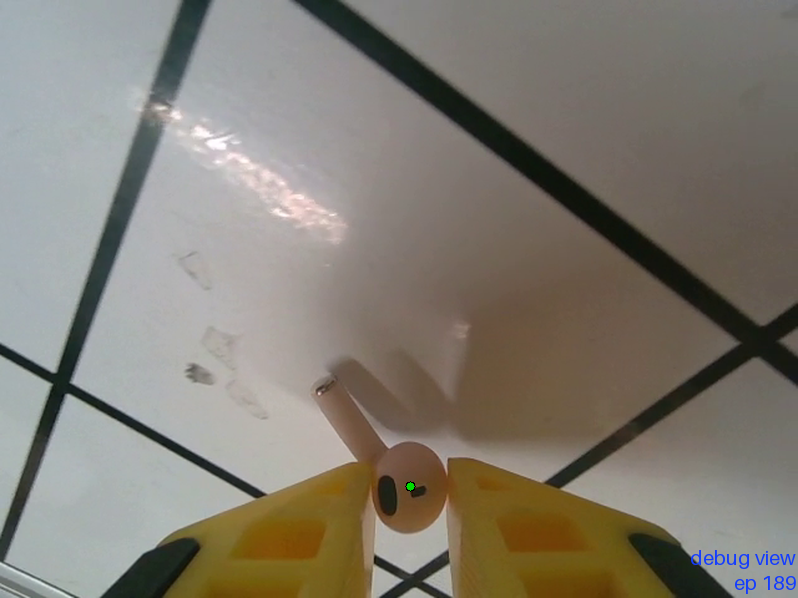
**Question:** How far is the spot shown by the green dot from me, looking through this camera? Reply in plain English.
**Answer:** Depth: 9.1 cm.

